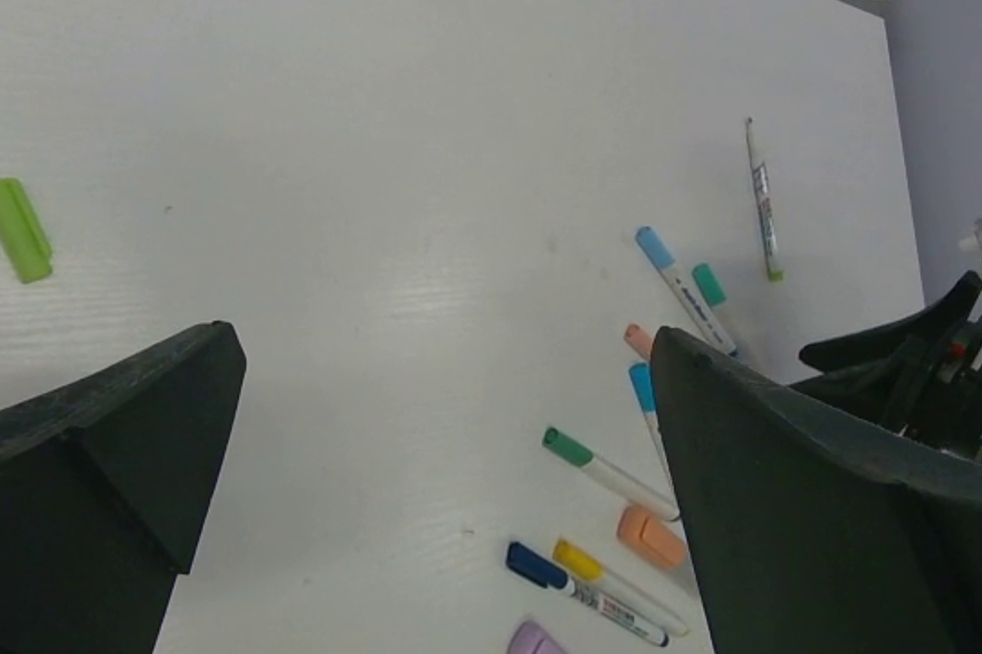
With the lime-green pen cap at pixel <4, 200> as the reference, the green cap at pixel <558, 444> lies to the right in the picture.
In image terms, the vertical direction the lime-green pen cap at pixel <4, 200> must move to reach the green cap at pixel <558, 444> is down.
Along the camera's depth axis, the green cap at pixel <558, 444> relative to the lime-green pen cap at pixel <4, 200> is farther.
